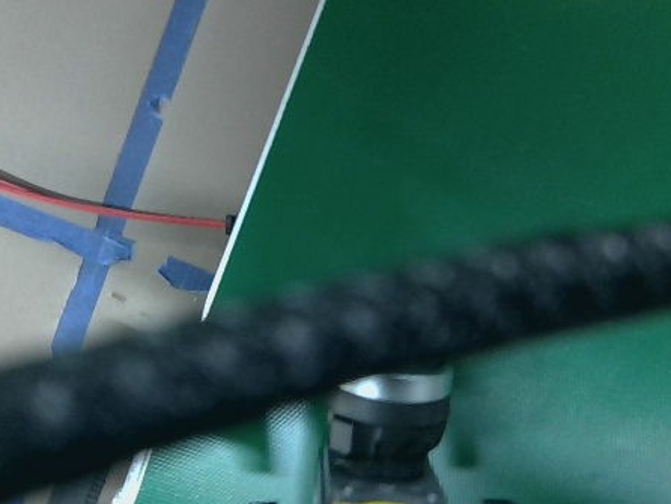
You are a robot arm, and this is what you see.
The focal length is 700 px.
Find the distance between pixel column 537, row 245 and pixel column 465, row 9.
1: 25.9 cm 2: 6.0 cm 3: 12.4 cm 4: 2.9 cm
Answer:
2
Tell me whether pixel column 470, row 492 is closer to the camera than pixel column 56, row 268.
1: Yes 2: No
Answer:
1
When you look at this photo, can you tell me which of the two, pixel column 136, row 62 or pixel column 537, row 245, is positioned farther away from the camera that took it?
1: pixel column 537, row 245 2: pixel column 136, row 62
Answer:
2
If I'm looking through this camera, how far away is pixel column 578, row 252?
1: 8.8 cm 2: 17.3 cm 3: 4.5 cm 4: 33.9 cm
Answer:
2
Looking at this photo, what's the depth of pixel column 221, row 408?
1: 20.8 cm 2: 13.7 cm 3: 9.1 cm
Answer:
2
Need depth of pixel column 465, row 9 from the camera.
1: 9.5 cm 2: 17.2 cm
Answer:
2
